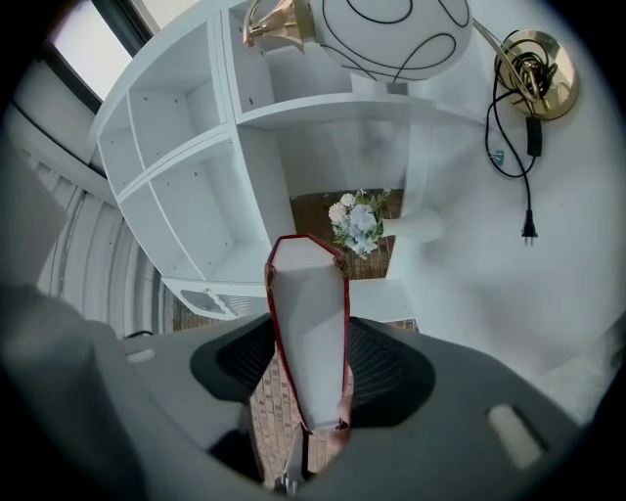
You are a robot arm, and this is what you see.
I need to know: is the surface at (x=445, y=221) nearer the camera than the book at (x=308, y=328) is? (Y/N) N.
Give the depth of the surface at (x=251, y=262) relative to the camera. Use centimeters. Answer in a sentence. Seen from the camera, the surface at (x=251, y=262) lies at a depth of 54.0 cm.
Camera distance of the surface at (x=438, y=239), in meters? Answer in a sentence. The distance from the camera to the surface at (x=438, y=239) is 0.403 m.
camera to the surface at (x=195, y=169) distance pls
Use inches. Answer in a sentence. The depth of the surface at (x=195, y=169) is 16.7 in.
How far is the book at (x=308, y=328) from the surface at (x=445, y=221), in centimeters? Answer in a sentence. The 3D distance between the book at (x=308, y=328) and the surface at (x=445, y=221) comes to 50.7 cm.
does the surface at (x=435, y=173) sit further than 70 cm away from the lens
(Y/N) N.
